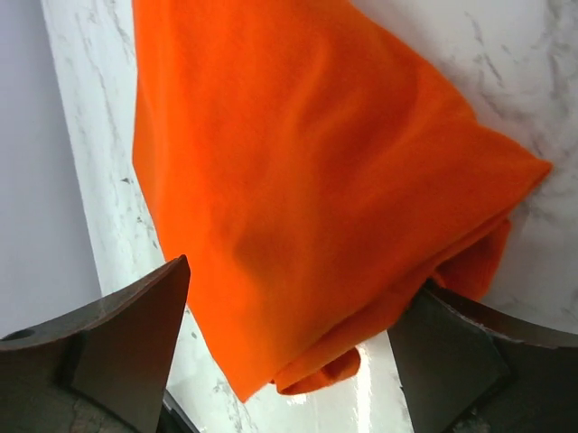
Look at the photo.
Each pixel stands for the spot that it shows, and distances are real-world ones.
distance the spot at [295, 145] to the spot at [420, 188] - 48 mm.
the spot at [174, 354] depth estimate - 405 mm.
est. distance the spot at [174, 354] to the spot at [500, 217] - 392 mm.
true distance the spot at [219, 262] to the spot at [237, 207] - 35 mm.
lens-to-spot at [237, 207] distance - 160 mm.
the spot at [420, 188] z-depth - 106 mm.
